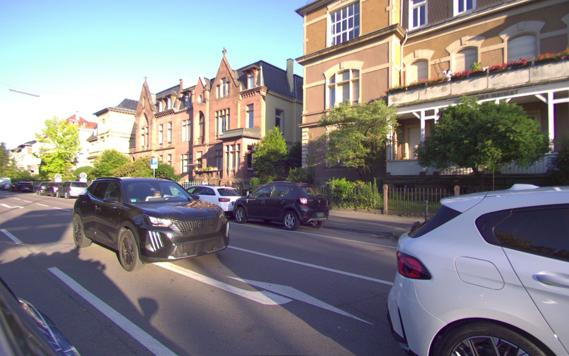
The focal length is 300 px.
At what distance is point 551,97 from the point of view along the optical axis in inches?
511

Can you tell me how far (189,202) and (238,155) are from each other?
21.2 meters

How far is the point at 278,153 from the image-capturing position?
2393 centimetres

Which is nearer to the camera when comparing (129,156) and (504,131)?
(504,131)

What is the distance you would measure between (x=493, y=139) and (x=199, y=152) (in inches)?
1099

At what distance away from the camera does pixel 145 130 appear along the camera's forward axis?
4241 centimetres

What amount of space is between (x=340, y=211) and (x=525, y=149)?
7724mm

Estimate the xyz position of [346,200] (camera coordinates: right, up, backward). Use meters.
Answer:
(3.38, -1.18, -15.05)

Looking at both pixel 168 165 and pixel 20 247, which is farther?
pixel 168 165

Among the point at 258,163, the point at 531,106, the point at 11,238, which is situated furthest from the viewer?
the point at 258,163

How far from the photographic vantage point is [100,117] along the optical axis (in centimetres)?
5368

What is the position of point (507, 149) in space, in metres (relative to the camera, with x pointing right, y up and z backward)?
(8.26, 0.99, -10.73)

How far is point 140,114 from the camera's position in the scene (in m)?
43.0

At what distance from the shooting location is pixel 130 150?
148ft

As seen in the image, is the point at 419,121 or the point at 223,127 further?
the point at 223,127

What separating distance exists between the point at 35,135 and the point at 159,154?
117 ft

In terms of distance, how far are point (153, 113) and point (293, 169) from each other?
2505 centimetres

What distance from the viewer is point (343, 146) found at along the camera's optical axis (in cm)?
1749

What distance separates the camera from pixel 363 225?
1097cm

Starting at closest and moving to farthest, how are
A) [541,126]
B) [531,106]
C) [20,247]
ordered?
[20,247], [541,126], [531,106]

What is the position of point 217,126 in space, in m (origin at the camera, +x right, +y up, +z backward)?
(-6.75, 5.26, -31.84)

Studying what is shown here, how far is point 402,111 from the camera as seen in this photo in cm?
1716

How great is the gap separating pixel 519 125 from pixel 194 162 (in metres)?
29.3
